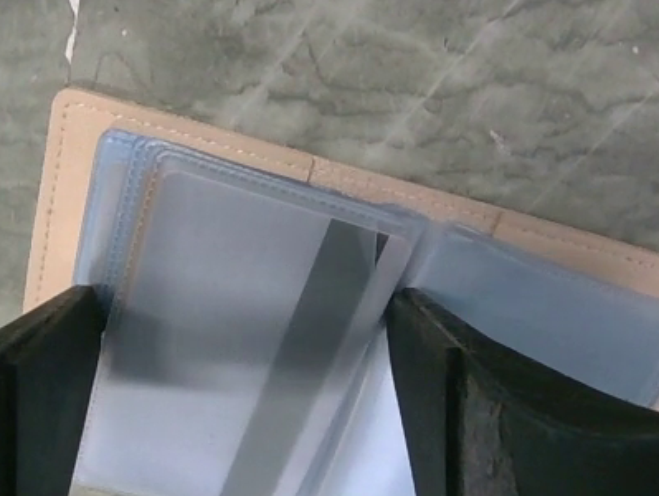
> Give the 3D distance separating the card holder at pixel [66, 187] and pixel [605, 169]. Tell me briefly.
Best guess: 120 mm.
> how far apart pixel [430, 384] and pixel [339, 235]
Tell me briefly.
Around 46 mm, point to point.
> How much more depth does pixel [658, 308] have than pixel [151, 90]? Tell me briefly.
Around 21 mm deeper.
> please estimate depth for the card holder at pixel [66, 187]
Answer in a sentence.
Its depth is about 146 mm.
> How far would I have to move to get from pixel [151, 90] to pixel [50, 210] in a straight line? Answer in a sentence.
It's about 40 mm.
